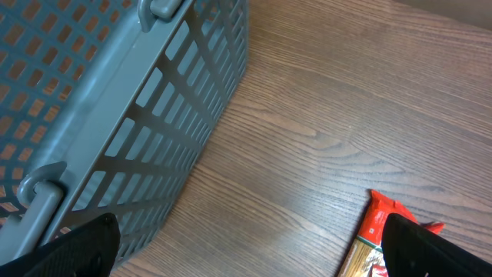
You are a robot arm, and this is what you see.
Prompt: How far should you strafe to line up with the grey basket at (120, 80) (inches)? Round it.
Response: 3 left

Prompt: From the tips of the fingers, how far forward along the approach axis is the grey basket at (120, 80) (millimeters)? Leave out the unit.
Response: 67

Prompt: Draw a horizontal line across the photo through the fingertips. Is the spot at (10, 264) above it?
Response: no

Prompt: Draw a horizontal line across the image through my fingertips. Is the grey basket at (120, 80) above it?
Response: yes

